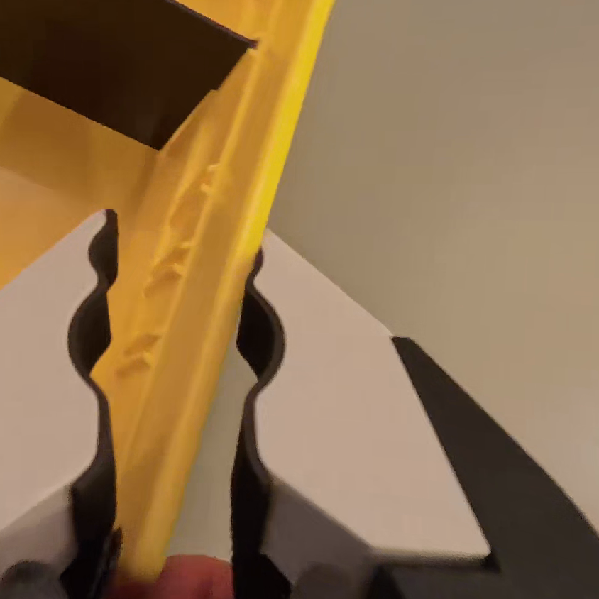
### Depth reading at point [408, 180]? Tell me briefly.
The camera's distance to point [408, 180] comes out to 28.4 cm.

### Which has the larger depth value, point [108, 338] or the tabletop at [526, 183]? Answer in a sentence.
Seen from the camera, of point [108, 338] and the tabletop at [526, 183] the further one is the tabletop at [526, 183].

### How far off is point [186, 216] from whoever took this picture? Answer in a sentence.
From where the picture was taken, point [186, 216] is about 15.2 cm away.

